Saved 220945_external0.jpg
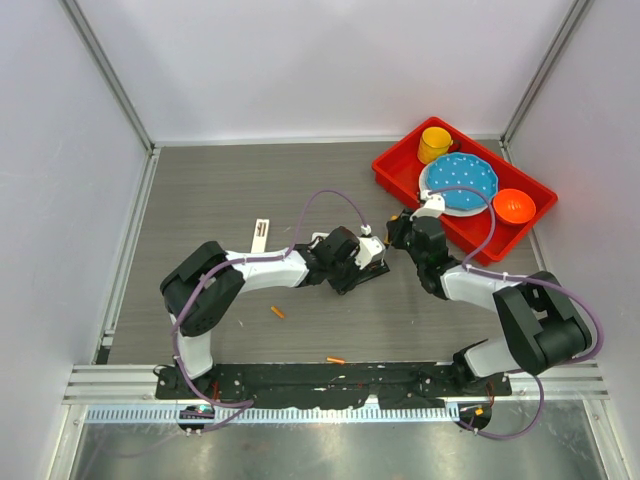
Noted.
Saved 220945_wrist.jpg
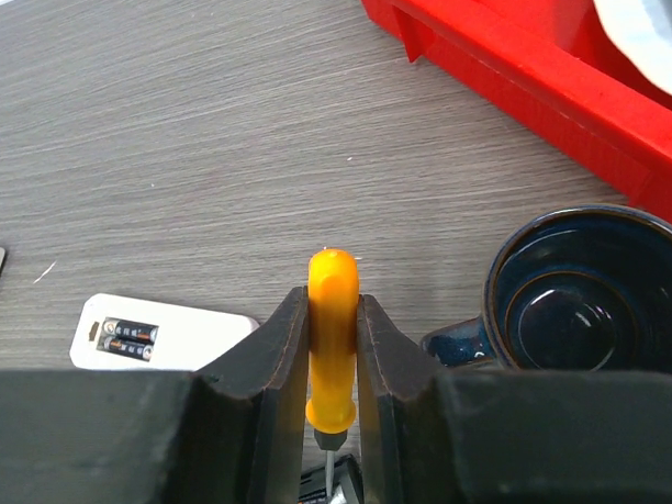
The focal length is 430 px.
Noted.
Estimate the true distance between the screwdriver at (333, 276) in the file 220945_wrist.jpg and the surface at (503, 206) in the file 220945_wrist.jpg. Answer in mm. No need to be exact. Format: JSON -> {"value_mm": 133}
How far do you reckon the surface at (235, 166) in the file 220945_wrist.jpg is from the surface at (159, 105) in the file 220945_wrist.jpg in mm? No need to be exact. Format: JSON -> {"value_mm": 104}
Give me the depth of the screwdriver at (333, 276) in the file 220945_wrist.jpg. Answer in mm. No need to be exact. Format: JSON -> {"value_mm": 126}
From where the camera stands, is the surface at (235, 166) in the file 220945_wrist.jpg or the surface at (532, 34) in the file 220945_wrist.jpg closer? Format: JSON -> {"value": "surface at (532, 34) in the file 220945_wrist.jpg"}
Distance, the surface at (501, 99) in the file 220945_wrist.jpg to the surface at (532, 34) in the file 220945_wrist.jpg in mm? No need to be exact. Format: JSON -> {"value_mm": 67}
